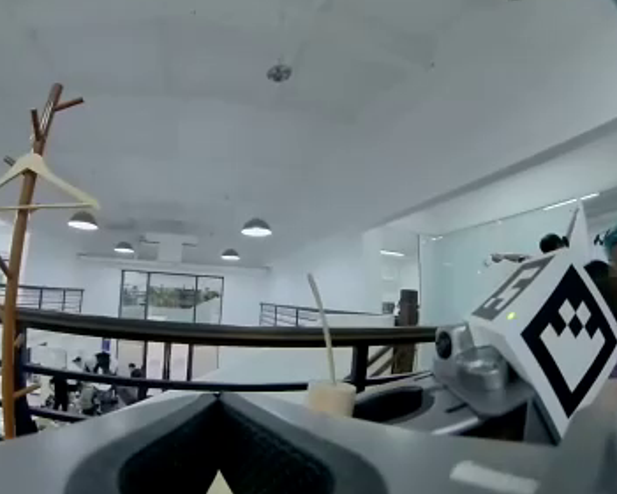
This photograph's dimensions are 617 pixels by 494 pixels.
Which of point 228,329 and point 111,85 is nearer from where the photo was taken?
point 228,329

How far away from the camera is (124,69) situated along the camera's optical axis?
2.239 metres

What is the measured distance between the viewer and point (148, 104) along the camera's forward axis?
2826 mm

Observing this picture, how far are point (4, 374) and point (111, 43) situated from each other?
319.2cm

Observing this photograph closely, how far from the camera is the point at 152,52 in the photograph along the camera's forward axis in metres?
2.182

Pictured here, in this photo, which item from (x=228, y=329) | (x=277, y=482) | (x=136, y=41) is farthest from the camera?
(x=136, y=41)

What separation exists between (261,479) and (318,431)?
0.027m

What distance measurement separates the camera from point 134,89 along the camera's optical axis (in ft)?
8.317

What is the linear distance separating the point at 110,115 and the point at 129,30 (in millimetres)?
1364

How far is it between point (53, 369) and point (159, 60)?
3156mm

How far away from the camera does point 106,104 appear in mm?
2579

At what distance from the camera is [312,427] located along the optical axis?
7.3cm

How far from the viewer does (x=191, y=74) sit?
2607 mm

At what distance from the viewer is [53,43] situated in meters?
1.534

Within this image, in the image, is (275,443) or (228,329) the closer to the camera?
(275,443)

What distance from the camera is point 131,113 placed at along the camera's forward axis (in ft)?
9.384

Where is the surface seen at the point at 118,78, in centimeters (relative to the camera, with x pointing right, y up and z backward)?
(-205.3, 209.3, -231.9)

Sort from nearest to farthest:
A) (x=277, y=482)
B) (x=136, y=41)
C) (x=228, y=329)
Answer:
(x=277, y=482) → (x=228, y=329) → (x=136, y=41)

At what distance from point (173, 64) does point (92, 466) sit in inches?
136.53

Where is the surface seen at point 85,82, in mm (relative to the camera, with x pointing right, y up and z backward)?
(-2455, 2100, -2152)

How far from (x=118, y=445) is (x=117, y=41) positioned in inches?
133.98

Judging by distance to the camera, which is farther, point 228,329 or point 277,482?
point 228,329

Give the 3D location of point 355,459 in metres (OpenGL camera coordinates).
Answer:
(0.016, -0.053, -0.059)
